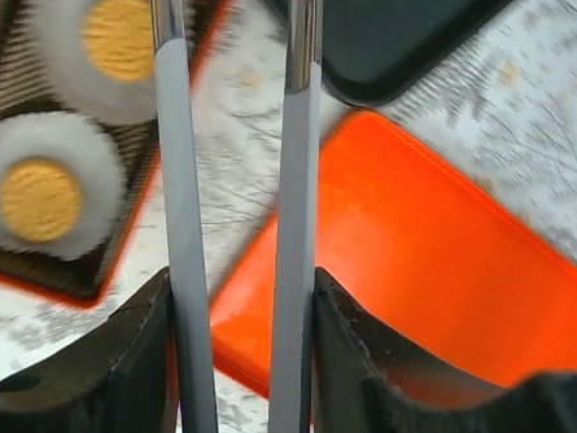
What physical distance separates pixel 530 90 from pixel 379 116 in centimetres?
11.4

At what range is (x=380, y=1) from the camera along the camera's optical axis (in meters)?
0.354

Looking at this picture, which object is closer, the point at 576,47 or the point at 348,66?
the point at 348,66

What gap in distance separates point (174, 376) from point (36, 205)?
0.238 metres

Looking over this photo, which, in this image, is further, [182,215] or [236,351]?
[236,351]

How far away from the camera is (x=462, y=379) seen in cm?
7.7

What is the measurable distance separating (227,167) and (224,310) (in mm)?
98

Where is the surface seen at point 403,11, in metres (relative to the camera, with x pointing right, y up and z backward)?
(0.073, 0.131, -0.360)

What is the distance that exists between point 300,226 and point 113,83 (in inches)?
8.99

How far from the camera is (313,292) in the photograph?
124 millimetres

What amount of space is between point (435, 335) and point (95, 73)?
11.94 inches

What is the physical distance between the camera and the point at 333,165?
0.375m

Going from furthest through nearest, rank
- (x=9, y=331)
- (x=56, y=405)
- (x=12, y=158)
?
(x=9, y=331)
(x=12, y=158)
(x=56, y=405)

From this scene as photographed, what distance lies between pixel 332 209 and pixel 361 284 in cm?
6.1

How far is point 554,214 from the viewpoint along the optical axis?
0.430 m

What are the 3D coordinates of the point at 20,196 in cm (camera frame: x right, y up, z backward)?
(-15.7, 1.2, -31.6)

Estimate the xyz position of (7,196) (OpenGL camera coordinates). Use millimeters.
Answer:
(-164, 12, -314)

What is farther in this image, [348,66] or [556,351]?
[556,351]

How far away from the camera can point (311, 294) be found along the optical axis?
0.412 feet

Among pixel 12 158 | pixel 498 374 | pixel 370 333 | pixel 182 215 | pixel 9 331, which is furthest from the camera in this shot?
pixel 498 374

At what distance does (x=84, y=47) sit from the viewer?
0.307 metres

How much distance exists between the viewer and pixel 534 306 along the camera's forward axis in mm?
447

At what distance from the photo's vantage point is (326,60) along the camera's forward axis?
35.4 centimetres
